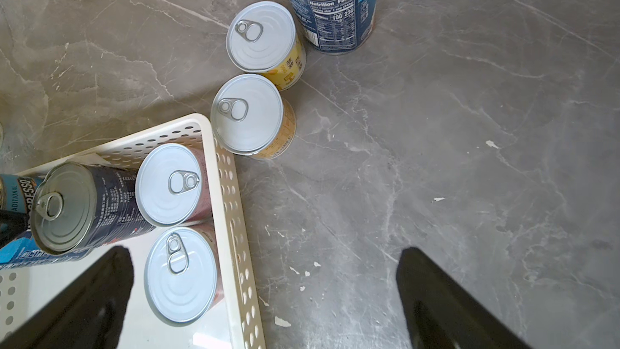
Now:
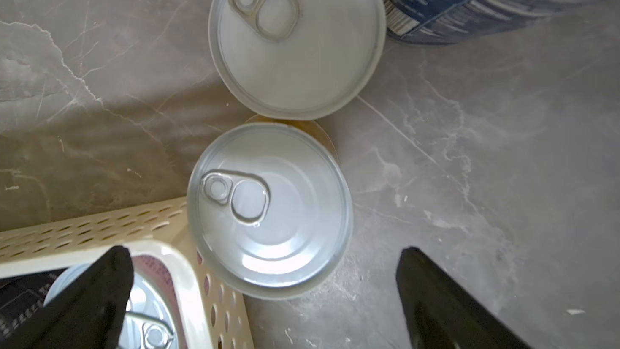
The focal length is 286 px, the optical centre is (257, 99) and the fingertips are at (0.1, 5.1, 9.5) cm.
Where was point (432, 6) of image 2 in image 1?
[312, 22]
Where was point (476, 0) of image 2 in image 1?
[314, 13]
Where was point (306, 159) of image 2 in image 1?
[264, 89]
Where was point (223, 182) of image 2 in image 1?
[227, 103]
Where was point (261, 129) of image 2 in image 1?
[244, 77]
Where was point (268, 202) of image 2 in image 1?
[247, 111]
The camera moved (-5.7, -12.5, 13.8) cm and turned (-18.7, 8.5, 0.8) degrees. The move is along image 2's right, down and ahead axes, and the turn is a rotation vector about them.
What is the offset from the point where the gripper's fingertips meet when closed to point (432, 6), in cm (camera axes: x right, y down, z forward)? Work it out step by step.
In image 1: (312, 22)
Lens distortion: small
Without the rotation = (312, 22) rotated by (18.7, -8.5, -0.8) degrees = (272, -90)
Shift in x = 272 − 432 = -160 px
Pixels from centre = 272 − 257 = 15 px
Depth = (focal length × move right − pixels from centre × move ahead) / shift = (286 × (-5.7) − 15 × 13.8) / (-160) = (-1630.2 − 207) / (-160) = -1837.2 / (-160) = 11.5 cm
Right of the camera ≈ 7.1 cm
Down from the camera ≈ -3.5 cm
Offset = (right, down, depth) − fingertips = (7.1, -3.5, 11.5) − (0.1, 5.1, 9.5) = (7.0, -8.6, 2.0) cm
Would the fingertips close on that exact spot? no
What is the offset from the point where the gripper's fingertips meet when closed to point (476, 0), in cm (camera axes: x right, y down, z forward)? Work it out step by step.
In image 1: (314, 13)
Lens distortion: small
Without the rotation = (314, 13) rotated by (18.7, -8.5, -0.8) degrees = (274, -102)
Shift in x = 274 − 476 = -202 px
Pixels from centre = 274 − 257 = 17 px
Depth = (focal length × move right − pixels from centre × move ahead) / shift = (286 × (-5.7) − 17 × 13.8) / (-202) = (-1630.2 − 234.6) / (-202) = -1864.8 / (-202) = 9.2 cm
Right of the camera ≈ 7.1 cm
Down from the camera ≈ -3.0 cm
Offset = (right, down, depth) − fingertips = (7.1, -3.0, 9.2) − (0.1, 5.1, 9.5) = (7.0, -8.1, -0.3) cm
Would the fingertips close on that exact spot? no
